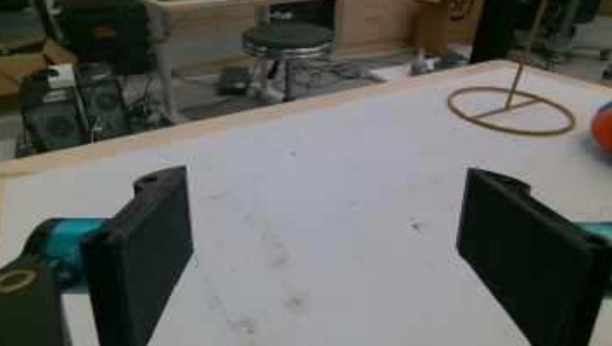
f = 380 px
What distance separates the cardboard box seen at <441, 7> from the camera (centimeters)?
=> Estimated at 287.6 centimeters.
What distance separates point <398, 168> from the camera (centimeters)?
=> Estimated at 39.7 centimeters.
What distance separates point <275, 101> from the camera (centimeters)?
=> Estimated at 210.4 centimeters.
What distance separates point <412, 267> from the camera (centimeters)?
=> Estimated at 28.0 centimeters.
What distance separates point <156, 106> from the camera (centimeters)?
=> Estimated at 196.0 centimeters.
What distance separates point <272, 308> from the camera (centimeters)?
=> Estimated at 24.4 centimeters.
